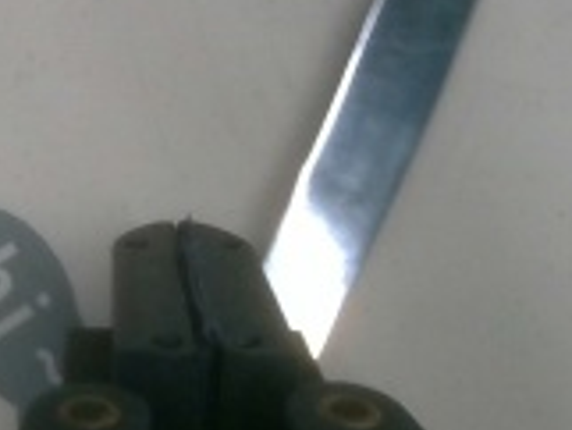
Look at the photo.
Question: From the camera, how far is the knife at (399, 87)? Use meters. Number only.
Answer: 0.132

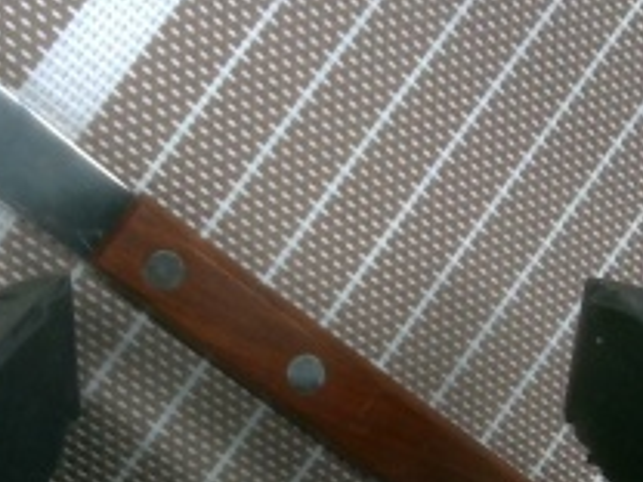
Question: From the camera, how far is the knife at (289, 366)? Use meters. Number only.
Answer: 0.105

